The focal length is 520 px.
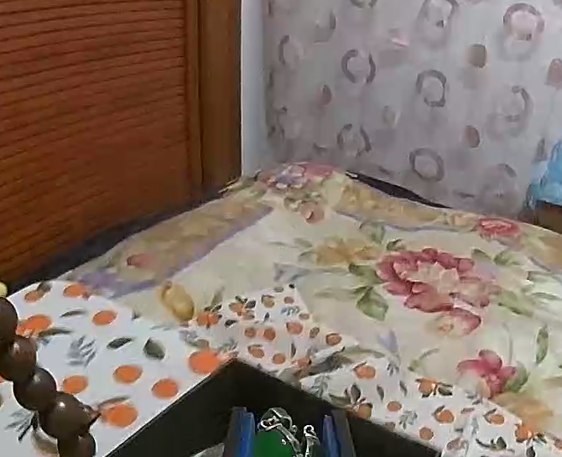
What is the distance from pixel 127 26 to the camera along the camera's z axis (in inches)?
42.81

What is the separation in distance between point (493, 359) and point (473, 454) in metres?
0.25

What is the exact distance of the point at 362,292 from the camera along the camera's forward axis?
3.262 feet

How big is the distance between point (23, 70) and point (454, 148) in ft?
5.28

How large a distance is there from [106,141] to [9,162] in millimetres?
260

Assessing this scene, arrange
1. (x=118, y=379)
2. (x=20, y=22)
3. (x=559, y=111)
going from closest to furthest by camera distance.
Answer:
(x=118, y=379) → (x=20, y=22) → (x=559, y=111)

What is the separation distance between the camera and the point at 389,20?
1925mm

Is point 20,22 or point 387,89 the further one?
point 387,89

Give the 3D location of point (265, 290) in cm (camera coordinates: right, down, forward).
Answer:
(-2.9, 11.4, 94.6)

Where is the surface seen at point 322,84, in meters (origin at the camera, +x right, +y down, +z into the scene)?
(0.176, -0.627, 2.176)

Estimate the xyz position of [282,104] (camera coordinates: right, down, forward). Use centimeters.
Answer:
(0.5, -56.7, 231.1)

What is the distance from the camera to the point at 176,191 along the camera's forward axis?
1.37 meters

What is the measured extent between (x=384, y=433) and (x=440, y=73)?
1.90 meters

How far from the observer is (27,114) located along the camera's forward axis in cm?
91.8

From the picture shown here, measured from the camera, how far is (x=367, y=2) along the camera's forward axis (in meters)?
1.94

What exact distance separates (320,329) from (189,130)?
0.78m

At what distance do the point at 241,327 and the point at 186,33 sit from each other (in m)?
0.81

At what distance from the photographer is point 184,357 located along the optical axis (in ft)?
1.20

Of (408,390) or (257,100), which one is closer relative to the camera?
(408,390)

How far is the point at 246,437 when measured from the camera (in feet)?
0.35

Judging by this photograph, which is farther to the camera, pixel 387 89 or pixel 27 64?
pixel 387 89

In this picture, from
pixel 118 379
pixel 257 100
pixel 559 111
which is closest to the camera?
pixel 118 379

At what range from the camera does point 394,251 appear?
1171mm
